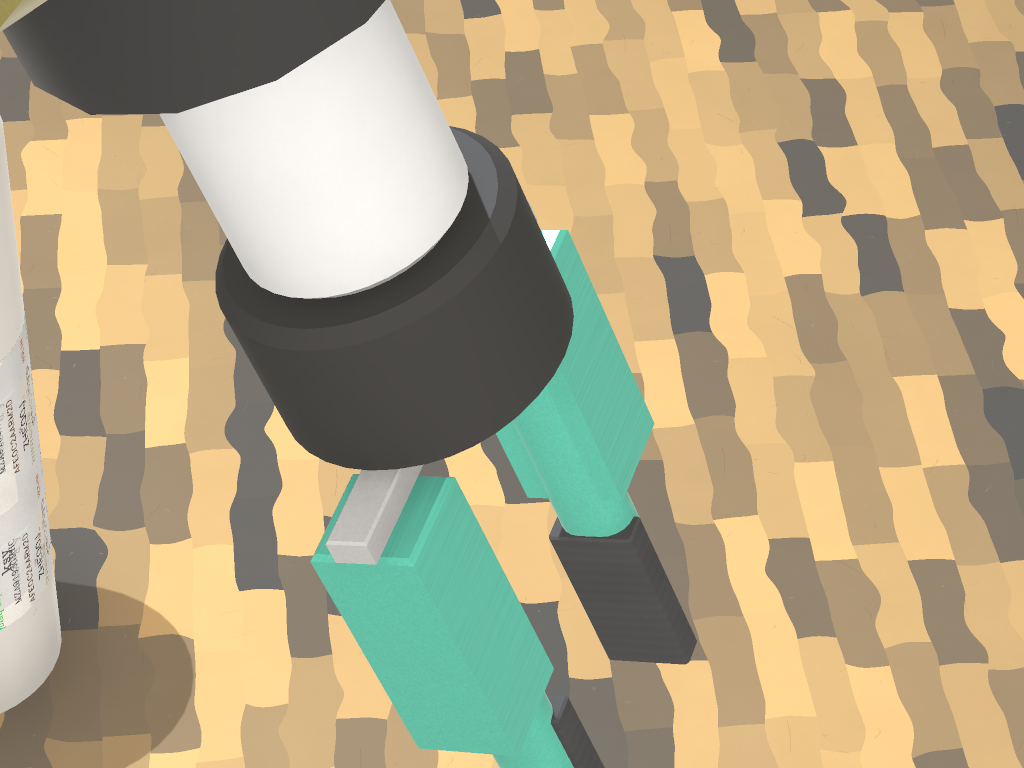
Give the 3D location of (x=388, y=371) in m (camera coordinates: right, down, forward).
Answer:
(-0.021, -0.002, 0.531)

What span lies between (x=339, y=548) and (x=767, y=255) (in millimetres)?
840

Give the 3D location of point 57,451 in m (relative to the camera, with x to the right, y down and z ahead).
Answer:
(-0.186, 0.028, 1.258)

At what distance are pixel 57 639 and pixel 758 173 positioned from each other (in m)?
0.430

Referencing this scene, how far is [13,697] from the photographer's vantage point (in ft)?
3.739

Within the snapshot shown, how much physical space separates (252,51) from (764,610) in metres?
0.739

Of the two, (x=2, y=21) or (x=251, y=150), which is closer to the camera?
(x=2, y=21)

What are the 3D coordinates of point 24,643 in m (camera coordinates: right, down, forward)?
(-0.179, 0.096, 1.131)

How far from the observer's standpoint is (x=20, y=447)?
1.085 meters

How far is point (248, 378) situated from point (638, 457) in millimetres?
686

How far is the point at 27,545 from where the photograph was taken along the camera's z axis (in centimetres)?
111.0

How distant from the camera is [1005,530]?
122.5 centimetres

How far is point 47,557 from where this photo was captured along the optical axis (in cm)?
113.2

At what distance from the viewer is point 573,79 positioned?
1.478 meters

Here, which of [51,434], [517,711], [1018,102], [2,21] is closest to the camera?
[2,21]

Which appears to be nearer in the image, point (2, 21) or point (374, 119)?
point (2, 21)

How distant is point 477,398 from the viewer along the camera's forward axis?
1.772ft

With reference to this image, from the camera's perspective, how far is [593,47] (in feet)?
4.922

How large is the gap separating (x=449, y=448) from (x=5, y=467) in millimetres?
560

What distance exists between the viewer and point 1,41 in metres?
1.500

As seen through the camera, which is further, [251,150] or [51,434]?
[51,434]

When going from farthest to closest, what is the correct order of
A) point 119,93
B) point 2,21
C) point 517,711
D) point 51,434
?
point 51,434, point 517,711, point 119,93, point 2,21

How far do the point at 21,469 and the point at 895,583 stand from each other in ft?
1.132
